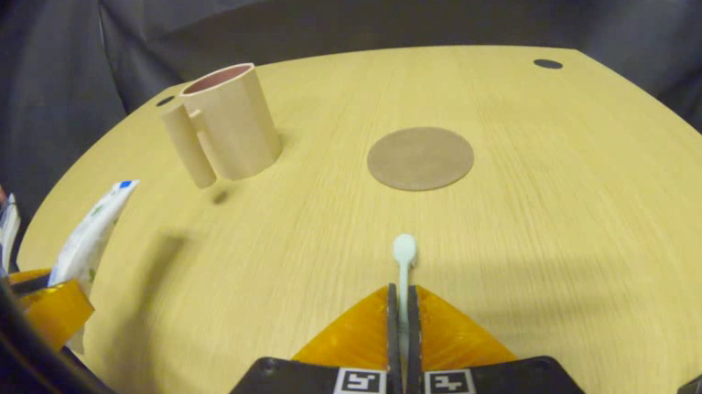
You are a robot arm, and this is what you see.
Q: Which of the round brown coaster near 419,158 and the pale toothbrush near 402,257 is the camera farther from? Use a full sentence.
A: Ranking the round brown coaster near 419,158 and the pale toothbrush near 402,257 by depth, the farther comes out as the round brown coaster.
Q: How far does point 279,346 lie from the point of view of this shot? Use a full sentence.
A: The distance between the lens and point 279,346 is 14.3 cm.
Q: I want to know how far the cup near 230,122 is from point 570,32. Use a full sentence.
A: The straight-line distance between the cup near 230,122 and point 570,32 is 68.2 cm.
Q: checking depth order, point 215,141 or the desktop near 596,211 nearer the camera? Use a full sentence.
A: In the comparison between point 215,141 and the desktop near 596,211, the closer to the camera is the desktop near 596,211.
